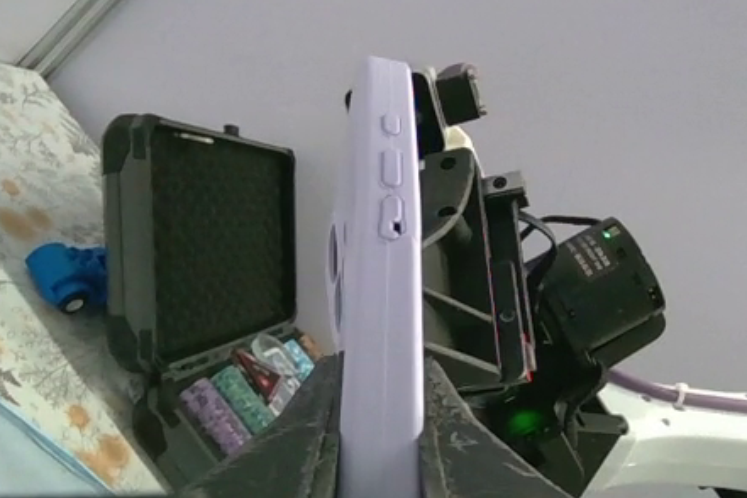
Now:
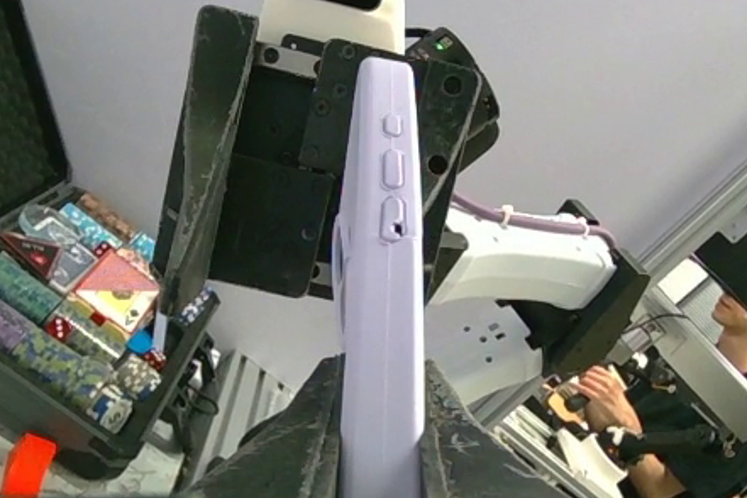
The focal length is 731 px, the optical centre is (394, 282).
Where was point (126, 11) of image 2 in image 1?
hidden
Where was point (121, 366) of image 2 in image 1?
out of view
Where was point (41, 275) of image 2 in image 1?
[263, 396]
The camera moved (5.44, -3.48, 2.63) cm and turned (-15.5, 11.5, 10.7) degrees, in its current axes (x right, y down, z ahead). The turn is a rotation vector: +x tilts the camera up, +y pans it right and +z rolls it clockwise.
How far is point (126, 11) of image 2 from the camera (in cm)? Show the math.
Same point in image 1: hidden, so can't triangulate
Depth ≈ 76.8 cm
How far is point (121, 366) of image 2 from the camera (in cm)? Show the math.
Same point in image 1: out of view, so can't triangulate
Depth ≈ 62.3 cm
